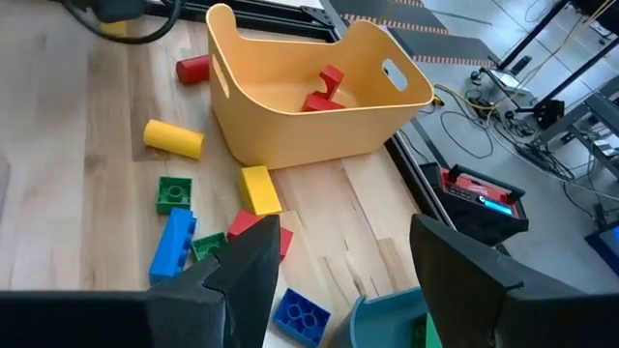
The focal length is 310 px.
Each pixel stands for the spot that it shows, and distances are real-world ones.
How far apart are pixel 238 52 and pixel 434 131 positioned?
211.6cm

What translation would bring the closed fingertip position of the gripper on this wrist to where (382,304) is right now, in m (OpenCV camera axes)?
(0.056, 0.107, 0.192)

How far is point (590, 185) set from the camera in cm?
254.4

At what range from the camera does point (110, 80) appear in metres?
0.390

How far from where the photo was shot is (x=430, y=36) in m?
3.342

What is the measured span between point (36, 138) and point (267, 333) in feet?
0.994

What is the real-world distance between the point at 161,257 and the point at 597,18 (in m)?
3.361

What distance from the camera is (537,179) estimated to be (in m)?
2.399

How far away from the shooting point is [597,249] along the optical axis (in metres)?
2.092

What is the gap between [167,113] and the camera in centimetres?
39.1

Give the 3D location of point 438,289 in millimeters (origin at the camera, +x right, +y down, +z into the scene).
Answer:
(34, 31, 84)

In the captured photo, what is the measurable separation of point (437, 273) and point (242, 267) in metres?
0.052

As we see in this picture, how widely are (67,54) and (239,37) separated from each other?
0.217 meters

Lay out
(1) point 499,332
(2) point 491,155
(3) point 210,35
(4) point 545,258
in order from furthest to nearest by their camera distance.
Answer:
(2) point 491,155 > (4) point 545,258 > (3) point 210,35 > (1) point 499,332

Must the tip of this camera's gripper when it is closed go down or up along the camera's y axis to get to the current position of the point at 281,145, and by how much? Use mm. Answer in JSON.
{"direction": "up", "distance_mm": 51}

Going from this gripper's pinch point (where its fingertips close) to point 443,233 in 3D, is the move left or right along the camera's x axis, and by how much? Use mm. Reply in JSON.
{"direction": "right", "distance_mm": 26}

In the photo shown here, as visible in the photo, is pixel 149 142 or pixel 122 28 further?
pixel 122 28

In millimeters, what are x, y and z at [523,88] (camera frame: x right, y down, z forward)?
(2035, -842, 2990)

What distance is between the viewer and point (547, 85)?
316.6 cm

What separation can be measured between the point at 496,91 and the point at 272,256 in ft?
11.283

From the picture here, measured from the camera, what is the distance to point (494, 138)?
2.539 m

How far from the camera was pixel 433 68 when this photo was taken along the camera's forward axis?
291.0 centimetres

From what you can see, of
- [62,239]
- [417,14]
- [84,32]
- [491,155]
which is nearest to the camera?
[62,239]

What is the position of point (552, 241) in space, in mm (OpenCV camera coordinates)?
(1550, 427, 2000)

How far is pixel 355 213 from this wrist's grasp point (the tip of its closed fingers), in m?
0.300

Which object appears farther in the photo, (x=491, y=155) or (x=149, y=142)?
(x=491, y=155)
